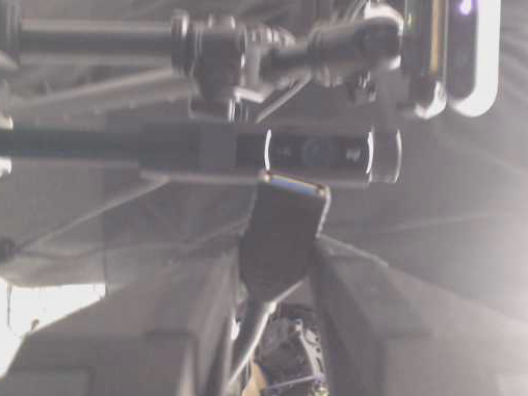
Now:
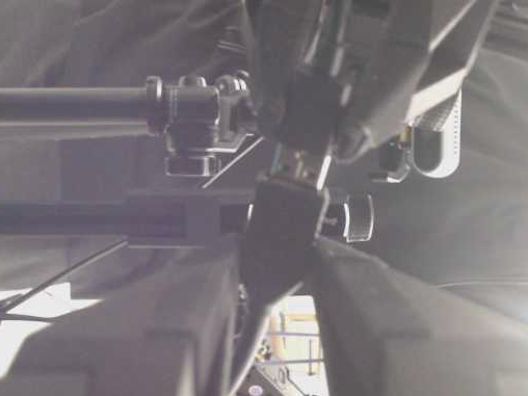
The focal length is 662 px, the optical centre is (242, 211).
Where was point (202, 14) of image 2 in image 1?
[252, 10]
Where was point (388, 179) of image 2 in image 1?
[417, 112]
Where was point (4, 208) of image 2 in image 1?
[22, 133]
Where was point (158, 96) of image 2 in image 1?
[183, 33]
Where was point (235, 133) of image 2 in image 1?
[263, 83]
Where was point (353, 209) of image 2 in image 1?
[378, 143]
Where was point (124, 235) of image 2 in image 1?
[138, 163]
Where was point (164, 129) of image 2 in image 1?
[191, 70]
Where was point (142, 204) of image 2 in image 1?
[158, 131]
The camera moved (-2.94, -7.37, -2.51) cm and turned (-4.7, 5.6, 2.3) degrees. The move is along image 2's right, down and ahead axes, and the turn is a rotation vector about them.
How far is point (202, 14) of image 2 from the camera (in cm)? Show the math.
In image 1: (252, 10)
Lens distortion: small
Corrected for the turn = (252, 10) rotated by (4.7, -5.6, -2.3) degrees = (177, -51)
Parallax in y = -51 - 14 = -65 px
Pixels from centre = -51 - 211 = -262 px
Depth = (focal length · move down - pixels from centre · move ahead) / parallax = (662 · (-7.37) - (-262) · (-2.51)) / (-65) = (-4878.94 - 657.62) / (-65) = -5536.56 / (-65) = 85.2 cm
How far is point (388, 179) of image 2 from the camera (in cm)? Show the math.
In image 1: (417, 112)
Lens distortion: small
Corrected for the turn = (417, 112) rotated by (4.7, -5.6, -2.3) degrees = (346, 53)
Parallax in y = 53 - 179 = -126 px
Pixels from centre = 53 - 211 = -158 px
Depth = (focal length · move down - pixels from centre · move ahead) / parallax = (662 · (-7.37) - (-158) · (-2.51)) / (-126) = (-4878.94 - 396.58) / (-126) = -5275.52 / (-126) = 41.9 cm
